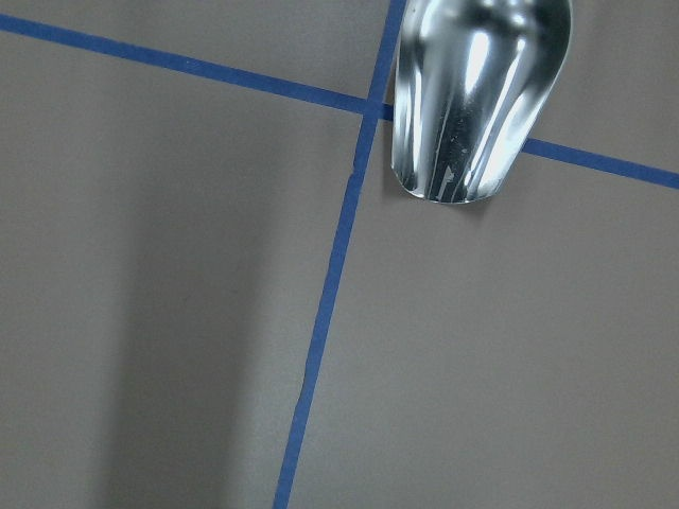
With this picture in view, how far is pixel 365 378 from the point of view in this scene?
1.100ft

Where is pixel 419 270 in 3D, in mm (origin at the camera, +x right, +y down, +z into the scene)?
(53, 12, 329)

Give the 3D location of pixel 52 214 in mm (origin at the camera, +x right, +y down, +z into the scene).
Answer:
(-189, -25, 322)

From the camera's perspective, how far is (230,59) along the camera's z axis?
315 mm

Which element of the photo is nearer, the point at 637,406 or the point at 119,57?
the point at 119,57

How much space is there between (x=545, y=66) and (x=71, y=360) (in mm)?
358

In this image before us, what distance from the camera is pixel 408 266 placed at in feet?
1.08

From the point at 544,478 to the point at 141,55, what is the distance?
0.39m

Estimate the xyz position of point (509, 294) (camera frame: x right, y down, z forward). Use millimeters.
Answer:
(114, 28, 332)

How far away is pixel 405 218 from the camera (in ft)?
1.07

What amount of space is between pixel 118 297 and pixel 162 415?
86 millimetres

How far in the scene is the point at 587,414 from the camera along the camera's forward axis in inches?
13.38

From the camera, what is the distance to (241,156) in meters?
0.32

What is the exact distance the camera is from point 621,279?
0.33m

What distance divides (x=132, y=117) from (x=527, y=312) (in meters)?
0.29

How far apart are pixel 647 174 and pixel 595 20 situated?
0.11 meters

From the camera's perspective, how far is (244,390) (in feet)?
1.10

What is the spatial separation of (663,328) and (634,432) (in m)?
0.08

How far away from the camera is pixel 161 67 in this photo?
315 mm
